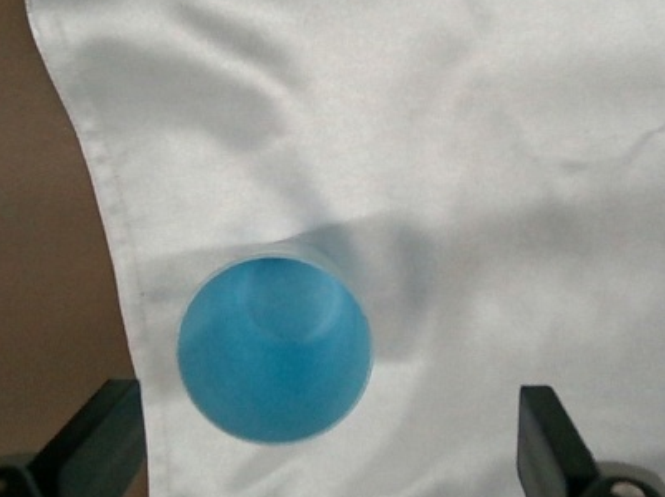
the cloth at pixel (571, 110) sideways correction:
right: 11 cm
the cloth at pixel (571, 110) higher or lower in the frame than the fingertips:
higher
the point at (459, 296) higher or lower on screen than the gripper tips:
higher
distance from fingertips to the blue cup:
17 cm
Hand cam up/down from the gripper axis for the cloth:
up
